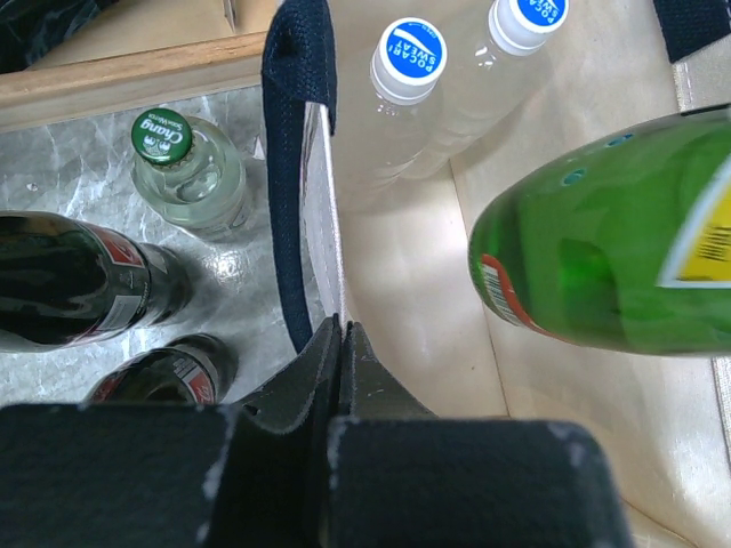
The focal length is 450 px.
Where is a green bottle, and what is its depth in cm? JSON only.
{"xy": [602, 251], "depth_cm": 10.9}
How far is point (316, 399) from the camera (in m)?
0.082
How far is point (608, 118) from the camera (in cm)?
22.2
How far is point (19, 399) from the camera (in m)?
0.343
